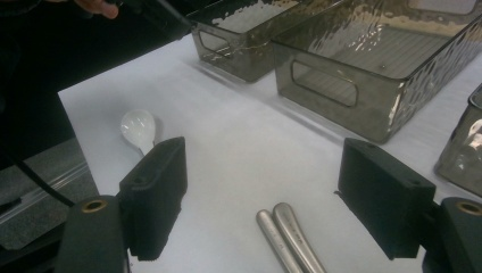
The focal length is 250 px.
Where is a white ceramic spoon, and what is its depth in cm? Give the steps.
Pixel: (138, 127)
Opposite edges: (128, 141), (153, 116)
Size in pixels = sqrt((153 - 128)^2 + (141 - 116)^2) = 35 px
Physical size: about 4.3 cm
Distance = focal length * physical size / size in pixels = 250 * 4.3 / 35 = 30.7 cm
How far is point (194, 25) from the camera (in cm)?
39.4
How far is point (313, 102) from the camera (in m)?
0.288
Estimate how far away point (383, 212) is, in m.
0.076
